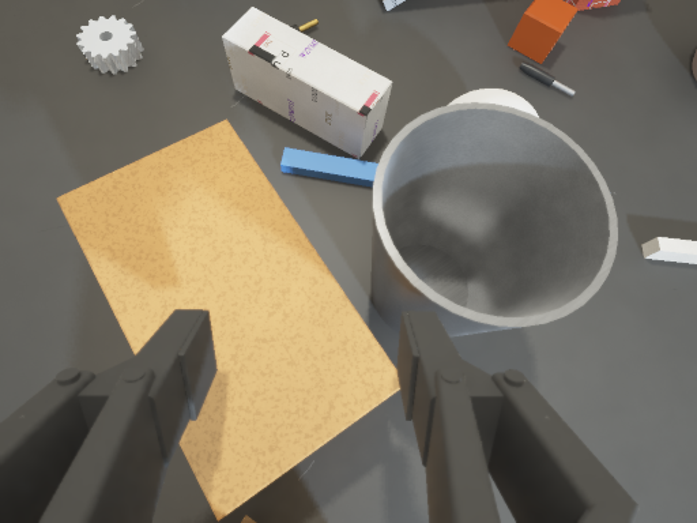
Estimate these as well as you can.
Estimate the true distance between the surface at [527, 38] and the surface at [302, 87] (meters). 0.183
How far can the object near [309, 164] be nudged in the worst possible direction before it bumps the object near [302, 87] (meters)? 0.006
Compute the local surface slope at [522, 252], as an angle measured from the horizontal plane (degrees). 83
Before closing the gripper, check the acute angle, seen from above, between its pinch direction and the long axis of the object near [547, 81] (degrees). 34
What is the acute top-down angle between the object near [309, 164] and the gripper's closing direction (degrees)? 9
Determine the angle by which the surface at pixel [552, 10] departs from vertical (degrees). 90
